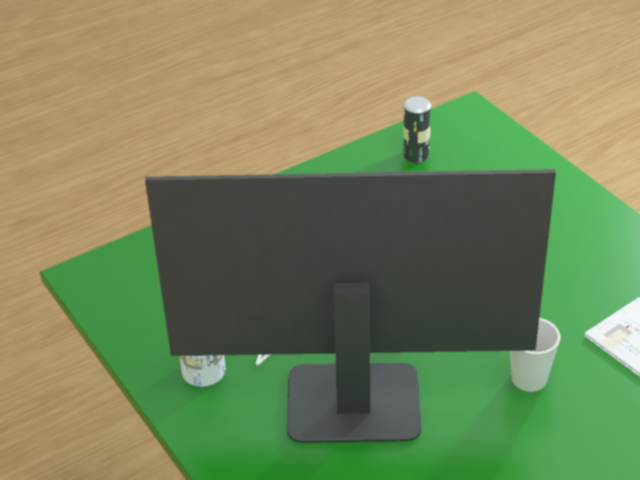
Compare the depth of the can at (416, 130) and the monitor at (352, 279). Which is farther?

The can

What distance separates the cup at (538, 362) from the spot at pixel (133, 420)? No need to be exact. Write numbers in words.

One hundred thirty-three centimetres

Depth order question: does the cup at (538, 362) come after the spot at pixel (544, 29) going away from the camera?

No

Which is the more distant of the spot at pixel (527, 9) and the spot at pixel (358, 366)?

The spot at pixel (527, 9)

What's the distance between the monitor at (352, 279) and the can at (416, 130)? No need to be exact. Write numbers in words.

Sixty-nine centimetres

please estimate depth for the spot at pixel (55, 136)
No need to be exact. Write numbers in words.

Four hundred five centimetres

